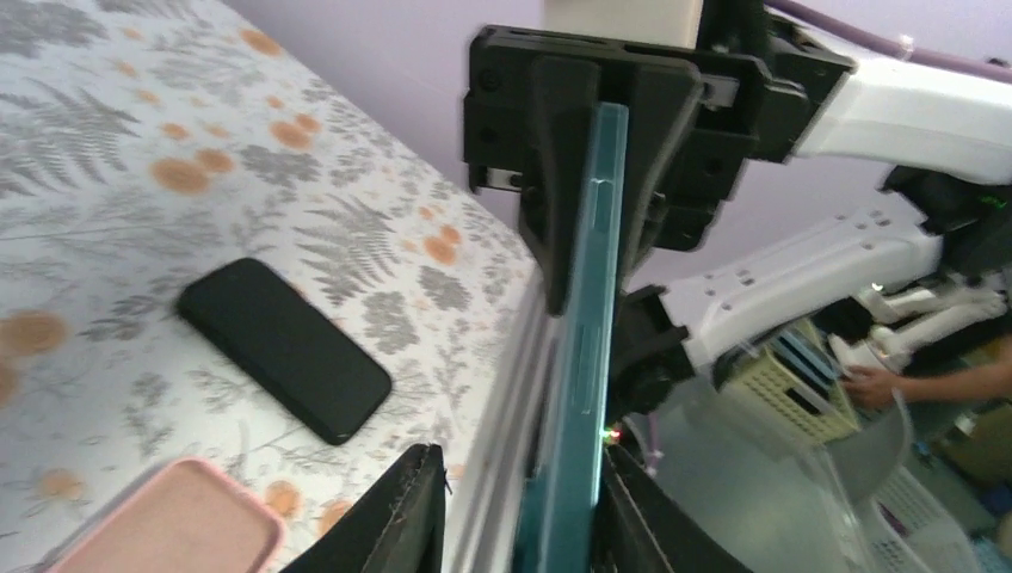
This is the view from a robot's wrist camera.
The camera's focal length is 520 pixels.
Which lateral direction should the pink case seen at 191,524 be displaced in so that it is horizontally centred in the frame, the camera remaining stationary? Answer: right
is the phone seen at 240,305 down or up from the pink case seen at 191,524 in the frame Answer: up
